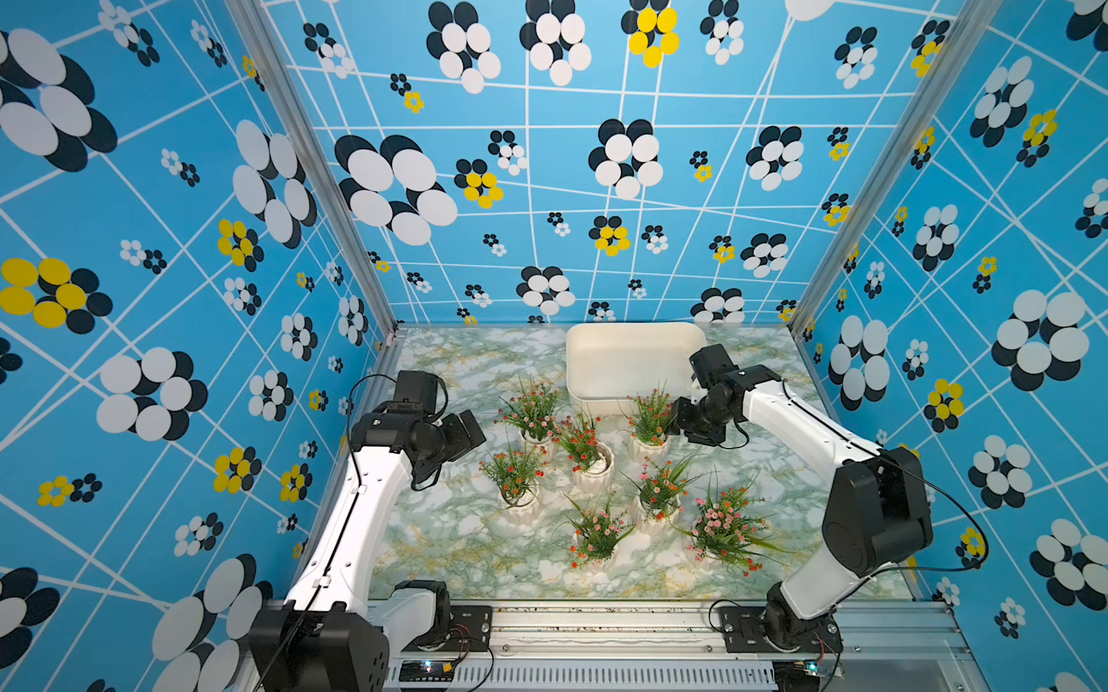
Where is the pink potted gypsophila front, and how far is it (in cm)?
(598, 531), 73.7 cm
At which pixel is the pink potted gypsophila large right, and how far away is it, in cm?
(726, 529), 71.7 cm
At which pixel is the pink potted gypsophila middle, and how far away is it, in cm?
(658, 504), 78.8 cm
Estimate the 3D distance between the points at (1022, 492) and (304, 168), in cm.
139.3
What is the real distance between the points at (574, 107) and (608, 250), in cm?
34.2
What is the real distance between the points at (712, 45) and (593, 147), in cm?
27.0
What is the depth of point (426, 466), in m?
0.70
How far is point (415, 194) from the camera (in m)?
0.96
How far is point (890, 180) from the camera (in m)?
0.89
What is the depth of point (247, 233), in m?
0.72
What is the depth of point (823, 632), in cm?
74.0
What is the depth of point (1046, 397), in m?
0.63
